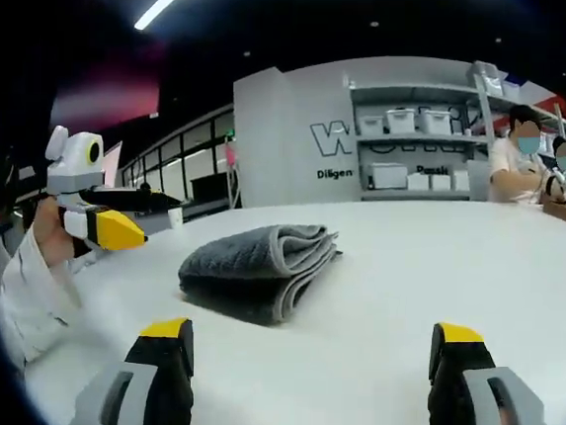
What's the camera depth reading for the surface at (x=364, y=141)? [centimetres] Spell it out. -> two hundred sixteen centimetres
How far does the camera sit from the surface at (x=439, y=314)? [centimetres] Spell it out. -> fourteen centimetres
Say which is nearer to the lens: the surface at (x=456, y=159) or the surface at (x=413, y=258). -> the surface at (x=413, y=258)
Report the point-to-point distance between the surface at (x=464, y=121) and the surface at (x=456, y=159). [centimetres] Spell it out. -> fifty-seven centimetres
